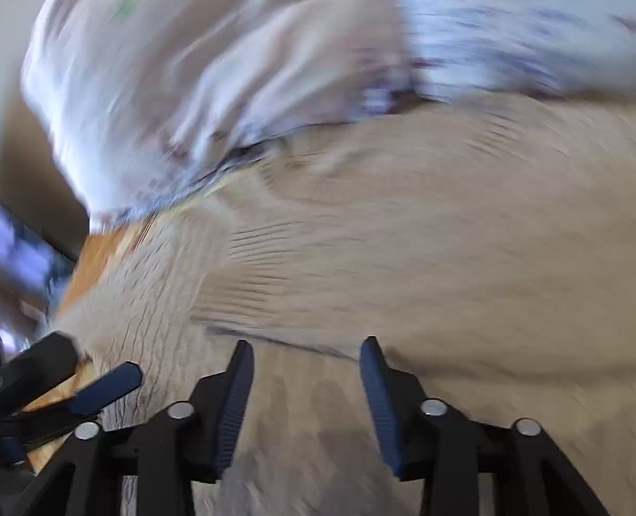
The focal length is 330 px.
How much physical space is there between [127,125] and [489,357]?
1.127 ft

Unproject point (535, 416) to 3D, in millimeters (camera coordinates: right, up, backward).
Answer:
(80, -57, -88)

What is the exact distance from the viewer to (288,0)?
18.6cm

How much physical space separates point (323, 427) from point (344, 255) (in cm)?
8.9

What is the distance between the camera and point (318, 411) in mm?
132

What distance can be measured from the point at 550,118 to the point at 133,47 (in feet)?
1.041

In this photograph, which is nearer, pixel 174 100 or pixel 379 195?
pixel 379 195

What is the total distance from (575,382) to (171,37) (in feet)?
1.100

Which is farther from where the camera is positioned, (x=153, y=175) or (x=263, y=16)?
(x=153, y=175)

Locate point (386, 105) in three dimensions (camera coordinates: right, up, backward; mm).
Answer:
(51, 113, -219)

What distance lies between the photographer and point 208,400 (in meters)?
0.080

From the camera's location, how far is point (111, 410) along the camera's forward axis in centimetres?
19.5

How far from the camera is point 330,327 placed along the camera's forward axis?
0.506ft

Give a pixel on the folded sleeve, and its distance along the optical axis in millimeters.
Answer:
(414, 260), 152 millimeters

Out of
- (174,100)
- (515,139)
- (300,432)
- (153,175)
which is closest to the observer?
(300,432)

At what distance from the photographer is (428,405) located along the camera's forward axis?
7.6 centimetres

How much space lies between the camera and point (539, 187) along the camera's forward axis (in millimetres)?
134

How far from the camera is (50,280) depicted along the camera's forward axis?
69.4 cm
